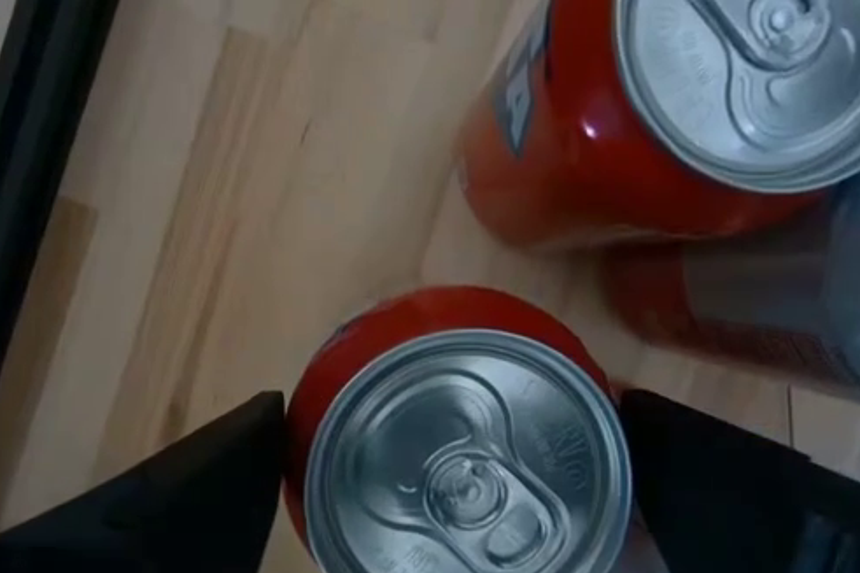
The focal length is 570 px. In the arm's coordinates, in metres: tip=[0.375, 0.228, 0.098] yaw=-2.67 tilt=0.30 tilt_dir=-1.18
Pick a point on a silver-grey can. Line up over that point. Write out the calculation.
Silver-grey can: pixel (470, 479)
Spot straight below the gripper: (446, 419)
Offset right in the image ≈ 0.001 m
Offset up in the image ≈ -0.004 m
Image right, in the arm's axes = (cos(yaw), sin(yaw)) = (cos(-2.67), sin(-2.67)) = (-0.891, -0.454)
Image up, in the arm's axes = (-sin(yaw), cos(yaw)) = (0.454, -0.891)
Move = offset right × image right + offset up × image up = 0.001 × (-0.891, -0.454) + (-0.004) × (0.454, -0.891) = (-0.003, 0.003) m
New position = tip + move = (0.375, 0.228) + (-0.003, 0.003) = (0.372, 0.231) m
Length of the move = √((-0.003)² + 0.003²) = 0.004 m
Lined up to begin with (within 0.02 m)? 0.004 < 0.02, so yes
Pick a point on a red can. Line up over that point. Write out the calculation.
Red can: pixel (638, 139)
Spot straight below the gripper: (446, 419)
Offset right in the image ≈ 0.027 m
Offset up in the image ≈ 0.048 m
Image right, in the arm's axes = (cos(yaw), sin(yaw)) = (cos(-2.67), sin(-2.67)) = (-0.891, -0.454)
Image up, in the arm's axes = (-sin(yaw), cos(yaw)) = (0.454, -0.891)
Move = offset right × image right + offset up × image up = 0.027 × (-0.891, -0.454) + 0.048 × (0.454, -0.891) = (-0.002, -0.055) m
New position = tip + move = (0.375, 0.228) + (-0.002, -0.055) = (0.373, 0.173) m
Length of the move = √((-0.002)² + (-0.055)²) = 0.055 m
Lined up to begin with (within 0.02 m)? 0.055 ≥ 0.02, so no
